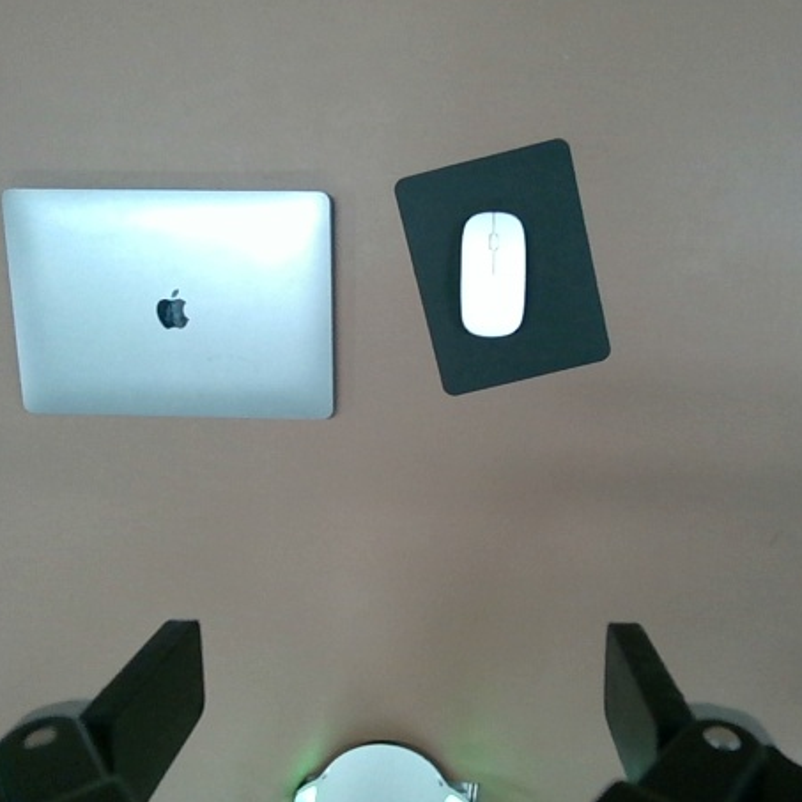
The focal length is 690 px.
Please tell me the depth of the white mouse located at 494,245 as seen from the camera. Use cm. 61.7 cm.
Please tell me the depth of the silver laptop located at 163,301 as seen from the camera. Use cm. 64.2 cm.
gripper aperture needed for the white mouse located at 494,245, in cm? 5.8 cm.
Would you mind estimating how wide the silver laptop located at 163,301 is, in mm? 209 mm.
